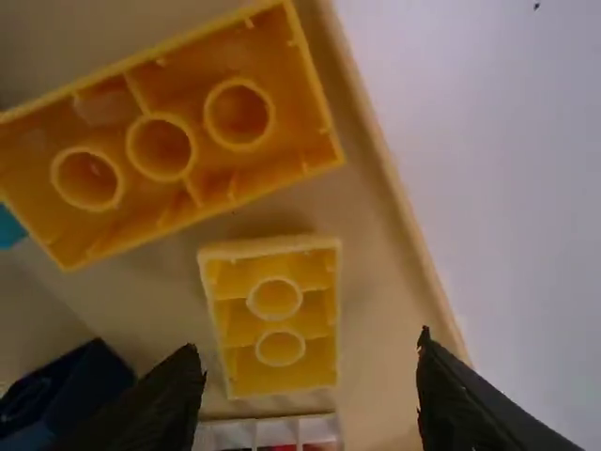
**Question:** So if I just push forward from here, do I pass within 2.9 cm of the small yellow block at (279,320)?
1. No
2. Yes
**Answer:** 2

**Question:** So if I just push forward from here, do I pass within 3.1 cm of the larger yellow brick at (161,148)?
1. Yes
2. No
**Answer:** 2

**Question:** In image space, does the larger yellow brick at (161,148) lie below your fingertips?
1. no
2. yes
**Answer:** 1

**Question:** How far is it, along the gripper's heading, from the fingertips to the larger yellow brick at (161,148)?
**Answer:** 0.6 cm

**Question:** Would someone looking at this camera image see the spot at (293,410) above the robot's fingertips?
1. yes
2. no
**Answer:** 2

